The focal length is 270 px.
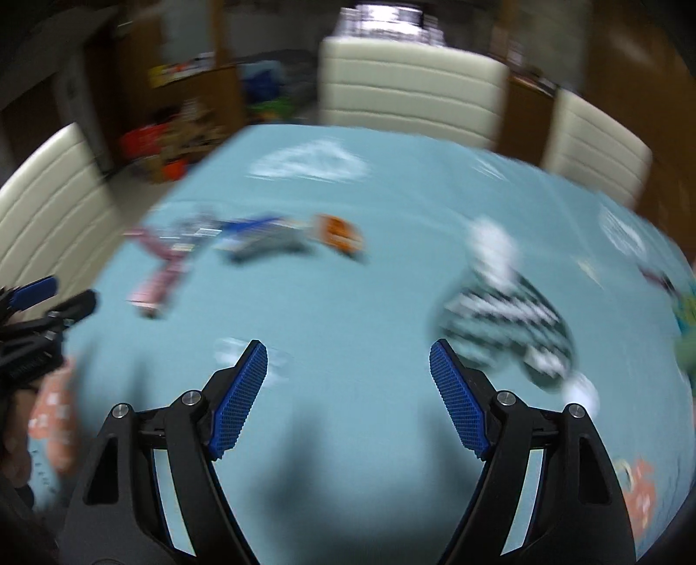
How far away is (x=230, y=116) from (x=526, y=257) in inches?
90.23

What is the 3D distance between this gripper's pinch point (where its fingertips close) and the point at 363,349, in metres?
0.067

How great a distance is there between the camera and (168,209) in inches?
12.31

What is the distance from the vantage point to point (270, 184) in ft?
1.106

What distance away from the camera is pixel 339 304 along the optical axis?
21.9 cm

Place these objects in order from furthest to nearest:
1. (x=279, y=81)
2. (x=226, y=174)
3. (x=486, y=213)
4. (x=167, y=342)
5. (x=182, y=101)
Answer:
(x=279, y=81) > (x=182, y=101) > (x=226, y=174) > (x=486, y=213) > (x=167, y=342)

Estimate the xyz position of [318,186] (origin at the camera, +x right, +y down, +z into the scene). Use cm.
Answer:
(-3.7, -12.0, 33.1)

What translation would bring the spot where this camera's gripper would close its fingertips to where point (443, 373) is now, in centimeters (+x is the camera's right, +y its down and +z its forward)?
(3.8, 0.2, -3.0)

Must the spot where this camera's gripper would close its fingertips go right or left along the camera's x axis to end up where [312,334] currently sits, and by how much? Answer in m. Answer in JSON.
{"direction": "left", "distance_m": 0.027}

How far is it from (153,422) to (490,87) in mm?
692

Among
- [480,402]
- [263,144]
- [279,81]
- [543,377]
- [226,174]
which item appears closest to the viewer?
[480,402]

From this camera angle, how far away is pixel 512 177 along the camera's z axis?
1.235 ft

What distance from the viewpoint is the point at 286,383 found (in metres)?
0.176

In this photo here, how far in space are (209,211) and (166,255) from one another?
0.323 ft

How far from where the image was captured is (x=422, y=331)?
0.665 ft

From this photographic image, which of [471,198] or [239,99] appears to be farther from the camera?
[239,99]

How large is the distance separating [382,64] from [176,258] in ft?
1.832

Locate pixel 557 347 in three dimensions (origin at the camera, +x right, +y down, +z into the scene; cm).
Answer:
(19.5, 6.3, 18.6)

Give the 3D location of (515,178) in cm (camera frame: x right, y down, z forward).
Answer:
(29.0, -17.4, 37.5)

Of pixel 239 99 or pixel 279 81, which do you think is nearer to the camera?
pixel 239 99

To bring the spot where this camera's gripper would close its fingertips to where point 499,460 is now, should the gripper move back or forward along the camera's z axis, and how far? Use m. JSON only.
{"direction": "back", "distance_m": 0.082}

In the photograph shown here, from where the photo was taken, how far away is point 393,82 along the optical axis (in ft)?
1.551

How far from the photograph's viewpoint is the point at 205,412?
66 millimetres

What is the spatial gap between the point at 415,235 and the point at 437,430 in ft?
0.623

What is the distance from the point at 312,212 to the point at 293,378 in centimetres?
18.7

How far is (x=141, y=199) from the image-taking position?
175.1 cm

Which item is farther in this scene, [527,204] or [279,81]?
[279,81]
